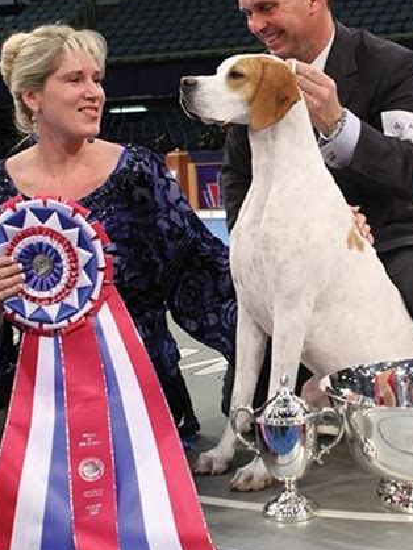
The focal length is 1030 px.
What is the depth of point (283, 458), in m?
2.029
